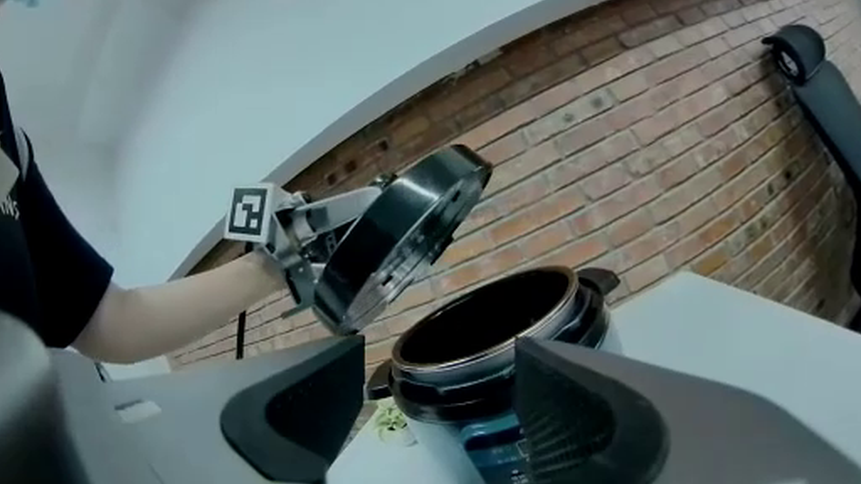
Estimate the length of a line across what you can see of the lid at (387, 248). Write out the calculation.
Physical span ~ 17.6 cm
Edges: (323, 320), (475, 153)
Span in the image = sqrt((475 - 323)**2 + (320 - 153)**2) = 226 px
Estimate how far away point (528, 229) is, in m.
0.564
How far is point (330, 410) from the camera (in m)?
0.066
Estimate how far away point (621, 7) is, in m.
0.478
